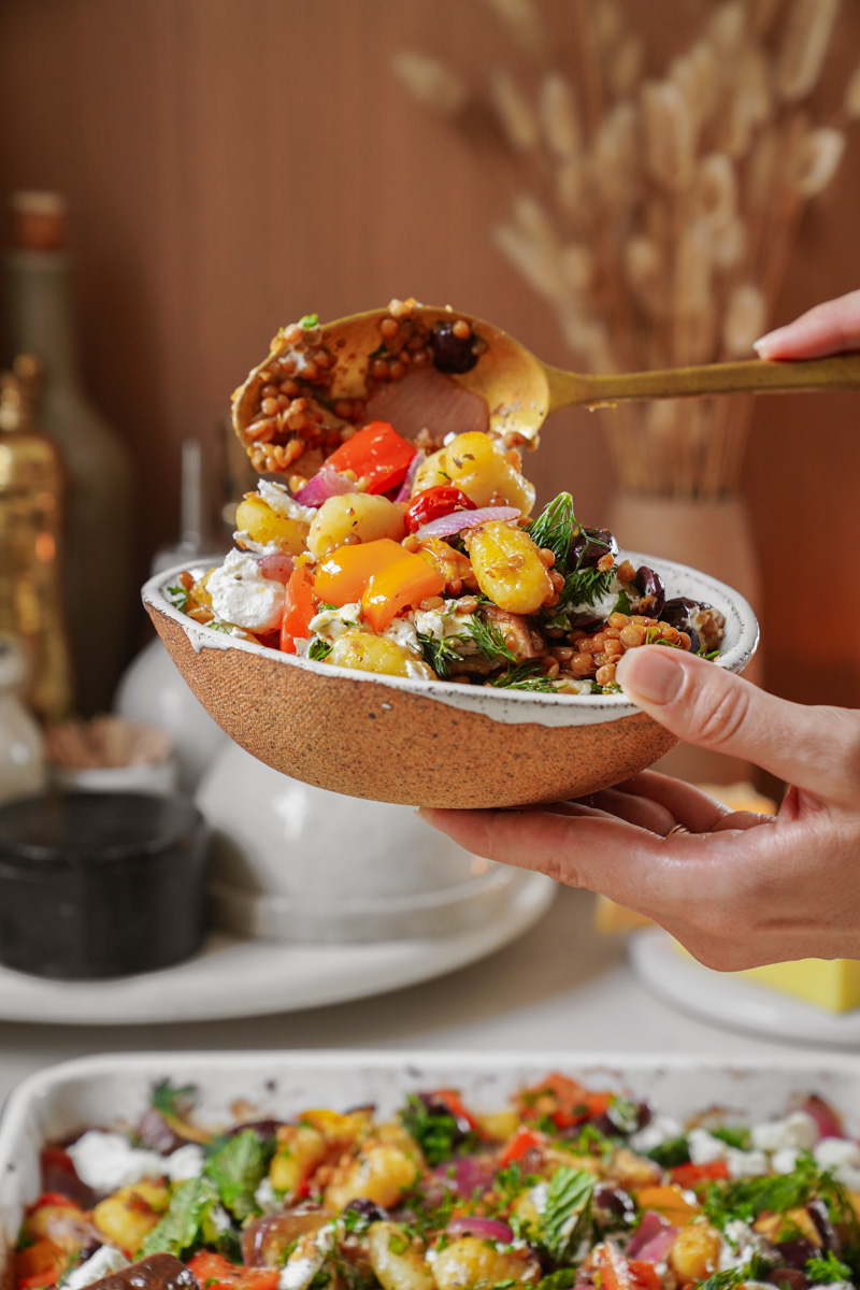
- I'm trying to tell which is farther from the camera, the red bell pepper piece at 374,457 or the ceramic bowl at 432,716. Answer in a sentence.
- It would be the red bell pepper piece.
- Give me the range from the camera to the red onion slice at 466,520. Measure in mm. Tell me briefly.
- Roughly 534 mm from the viewpoint.
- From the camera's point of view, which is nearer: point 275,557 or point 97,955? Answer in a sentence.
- It looks like point 275,557 is nearer.
